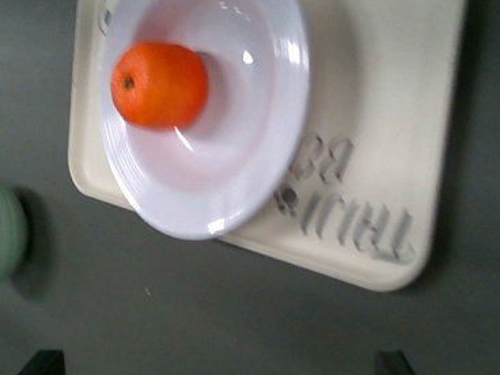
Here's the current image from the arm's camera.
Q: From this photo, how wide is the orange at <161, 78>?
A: 2.9 inches.
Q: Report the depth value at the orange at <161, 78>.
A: 15.0 inches.
